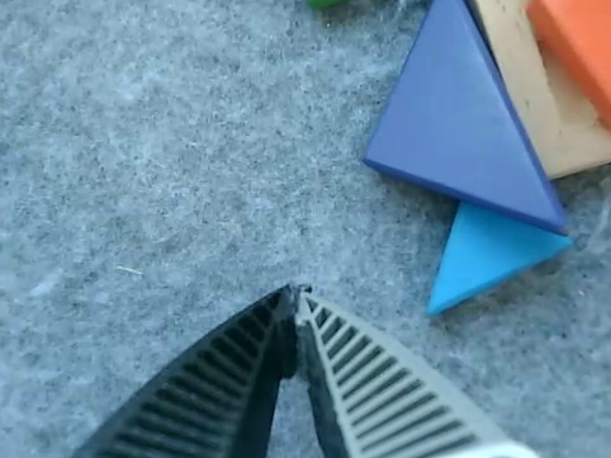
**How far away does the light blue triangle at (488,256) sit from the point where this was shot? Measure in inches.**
4.7in

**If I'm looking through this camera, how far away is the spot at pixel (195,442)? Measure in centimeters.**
8.5cm

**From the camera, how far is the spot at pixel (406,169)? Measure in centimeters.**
12.2cm

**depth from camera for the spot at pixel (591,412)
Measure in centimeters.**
12.3cm

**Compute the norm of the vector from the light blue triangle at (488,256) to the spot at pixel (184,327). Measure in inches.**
2.9in

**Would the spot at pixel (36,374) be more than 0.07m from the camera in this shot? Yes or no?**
yes

